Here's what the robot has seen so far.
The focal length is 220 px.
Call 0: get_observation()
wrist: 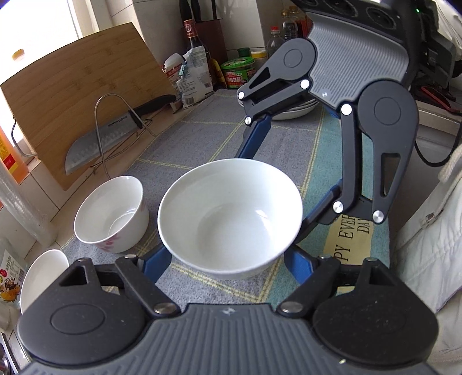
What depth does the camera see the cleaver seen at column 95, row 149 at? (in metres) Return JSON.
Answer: {"answer_m": 0.334}
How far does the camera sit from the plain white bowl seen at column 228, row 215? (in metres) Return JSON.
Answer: {"answer_m": 0.191}
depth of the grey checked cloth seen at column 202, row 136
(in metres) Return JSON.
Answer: {"answer_m": 0.412}
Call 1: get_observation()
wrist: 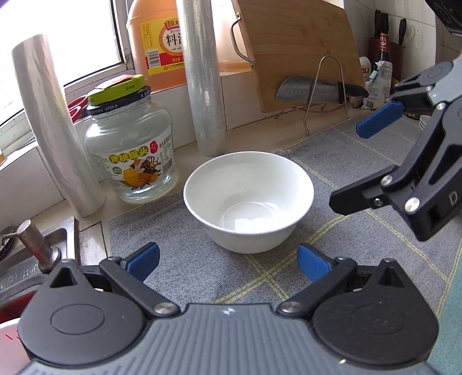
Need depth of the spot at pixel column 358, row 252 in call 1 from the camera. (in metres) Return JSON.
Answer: {"answer_m": 0.173}
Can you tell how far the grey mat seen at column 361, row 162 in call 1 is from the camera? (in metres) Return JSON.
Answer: {"answer_m": 0.287}
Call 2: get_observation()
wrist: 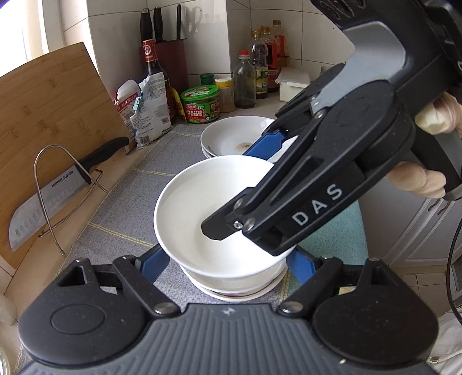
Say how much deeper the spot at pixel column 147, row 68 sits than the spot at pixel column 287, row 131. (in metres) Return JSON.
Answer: {"answer_m": 0.274}
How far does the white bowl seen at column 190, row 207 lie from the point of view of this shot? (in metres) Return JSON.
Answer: {"answer_m": 0.178}
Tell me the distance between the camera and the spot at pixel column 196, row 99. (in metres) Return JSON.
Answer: {"answer_m": 0.490}
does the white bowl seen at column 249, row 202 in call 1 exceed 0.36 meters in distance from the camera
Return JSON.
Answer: {"answer": false}
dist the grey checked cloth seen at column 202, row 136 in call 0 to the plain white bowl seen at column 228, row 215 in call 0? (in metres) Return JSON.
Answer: {"answer_m": 0.263}
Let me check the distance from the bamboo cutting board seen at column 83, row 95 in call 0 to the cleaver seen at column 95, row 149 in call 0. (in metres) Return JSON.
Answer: {"answer_m": 0.113}
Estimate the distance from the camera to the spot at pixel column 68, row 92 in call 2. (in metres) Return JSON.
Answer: {"answer_m": 0.274}
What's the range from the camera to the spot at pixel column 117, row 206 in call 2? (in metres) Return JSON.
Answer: {"answer_m": 0.334}
